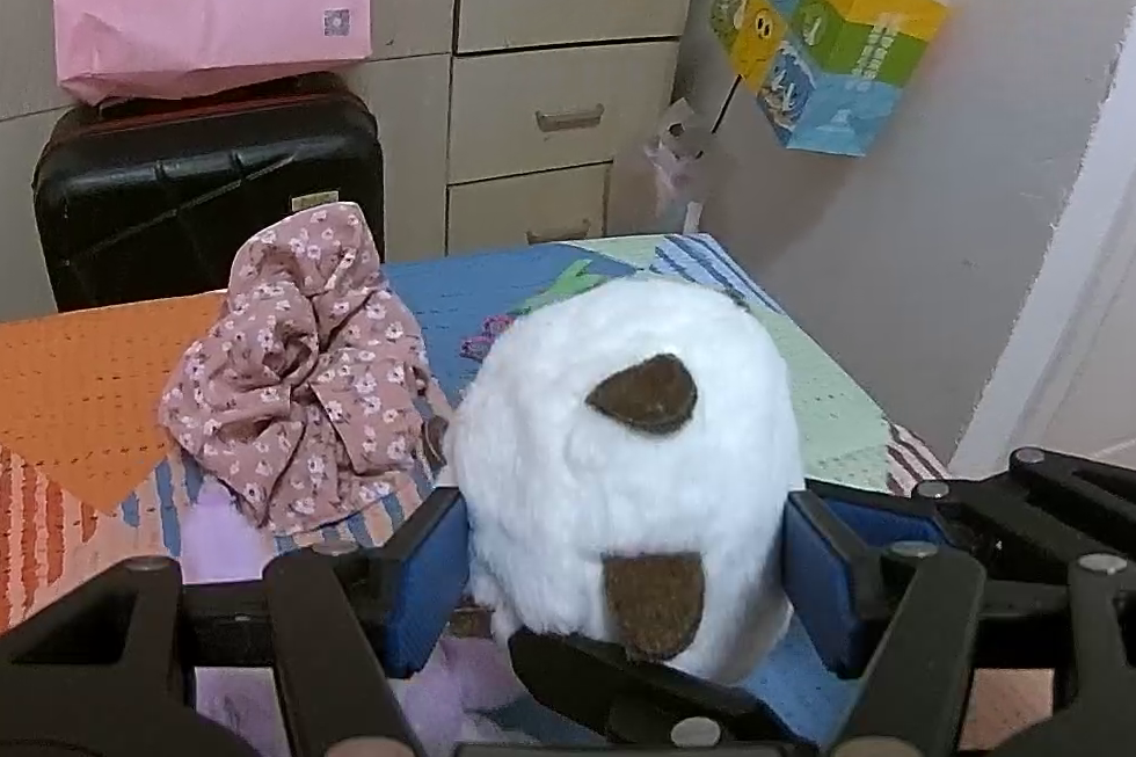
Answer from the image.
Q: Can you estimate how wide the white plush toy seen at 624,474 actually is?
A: Approximately 65 millimeters
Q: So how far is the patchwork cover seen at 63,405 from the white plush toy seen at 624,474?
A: Approximately 249 millimeters
